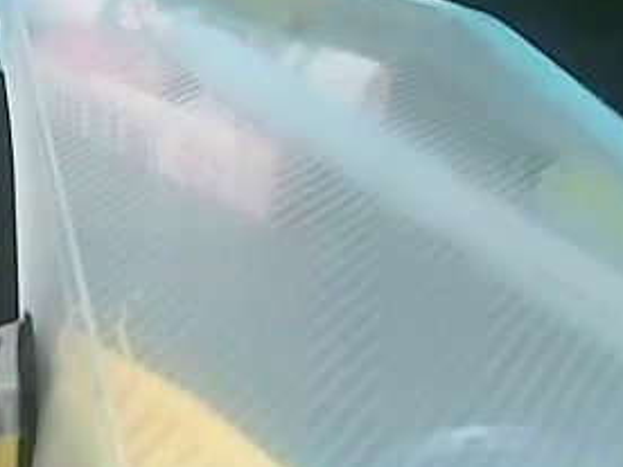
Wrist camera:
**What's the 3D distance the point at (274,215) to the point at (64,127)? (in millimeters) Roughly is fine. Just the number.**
52

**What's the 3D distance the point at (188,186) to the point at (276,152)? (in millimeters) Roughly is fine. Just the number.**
26

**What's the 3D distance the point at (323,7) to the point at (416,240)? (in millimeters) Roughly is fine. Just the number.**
69

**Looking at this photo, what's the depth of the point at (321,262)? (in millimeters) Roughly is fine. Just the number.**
230

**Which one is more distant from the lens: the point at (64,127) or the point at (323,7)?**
point at (323,7)

